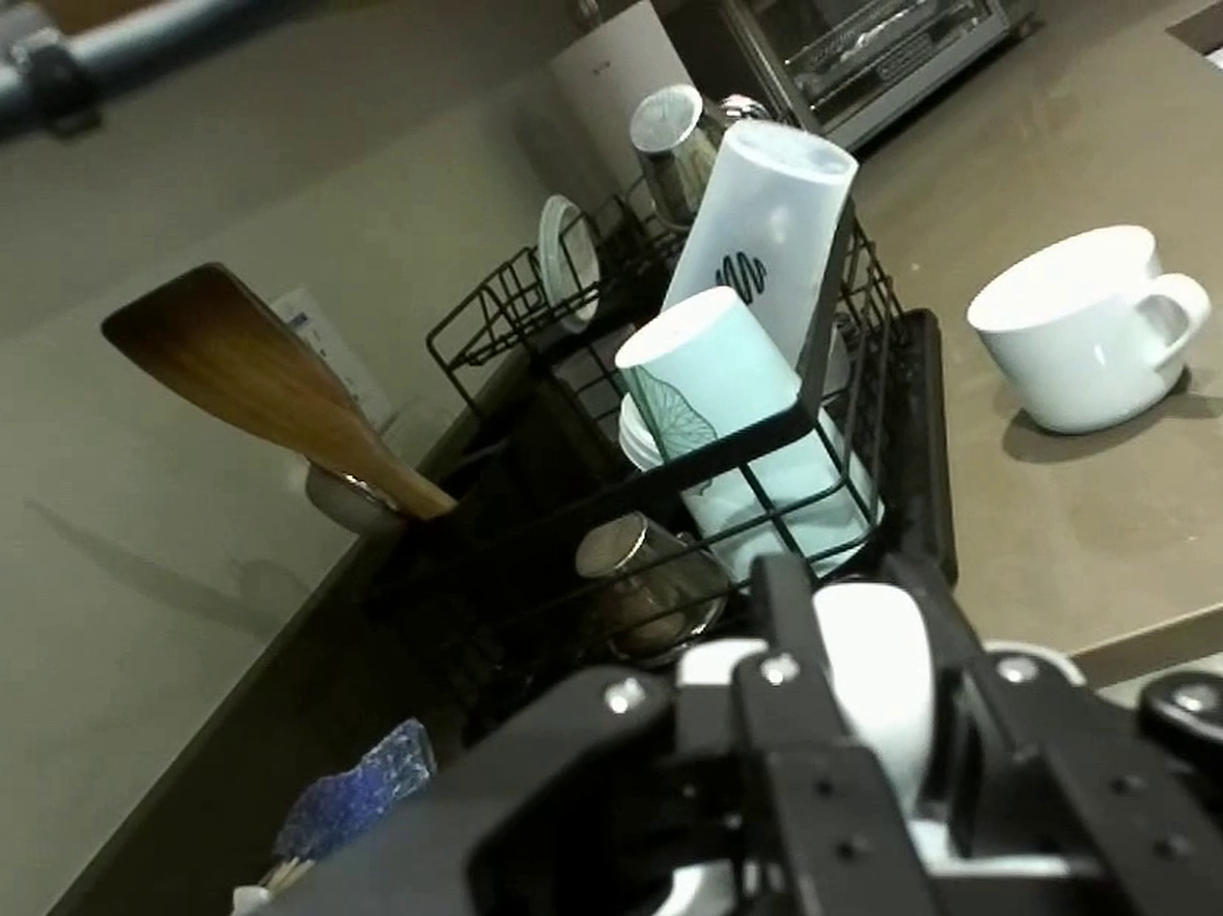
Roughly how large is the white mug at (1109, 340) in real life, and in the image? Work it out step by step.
Real span ≈ 9.3 cm
Opposite edges: (1047, 246), (1152, 406)
Span in the image = √((1152 − 1047)² + (406 − 246)²) = 191 px
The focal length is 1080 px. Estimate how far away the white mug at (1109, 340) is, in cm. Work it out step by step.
Distance = focal length × real span / span in the image = 1080 × 9.3 / 191 = 52.6 cm
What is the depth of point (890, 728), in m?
0.136
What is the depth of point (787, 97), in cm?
122.2
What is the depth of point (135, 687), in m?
0.532
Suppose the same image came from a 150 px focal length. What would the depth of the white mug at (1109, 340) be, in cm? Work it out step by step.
Distance = focal length × real span / span in the image = 150 × 9.3 / 191 = 7.3 cm
